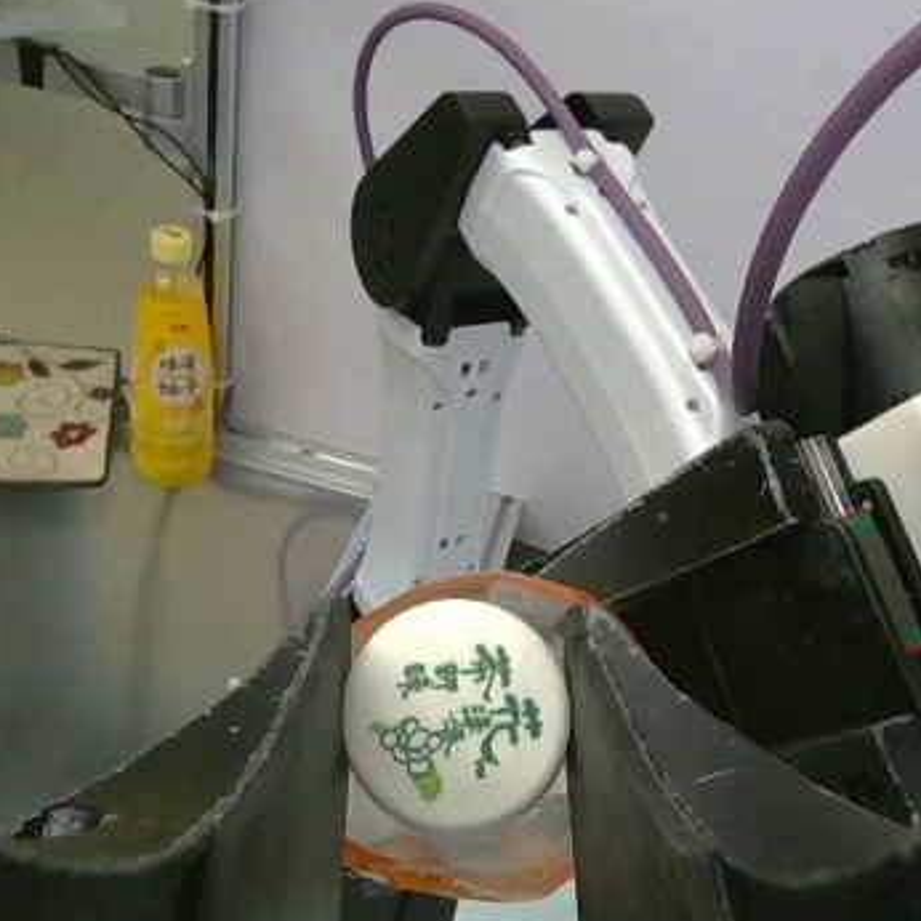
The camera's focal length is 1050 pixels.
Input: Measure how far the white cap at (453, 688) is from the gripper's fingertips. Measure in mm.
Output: 19 mm
